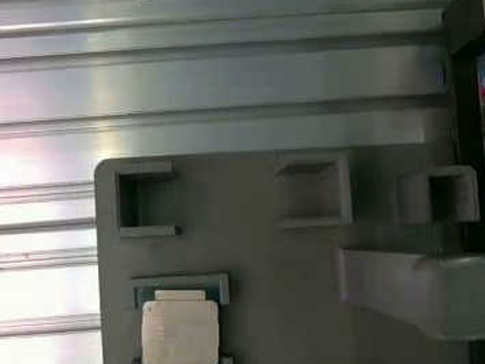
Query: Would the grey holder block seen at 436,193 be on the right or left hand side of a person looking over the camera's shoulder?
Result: right
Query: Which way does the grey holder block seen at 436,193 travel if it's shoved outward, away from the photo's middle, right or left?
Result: right
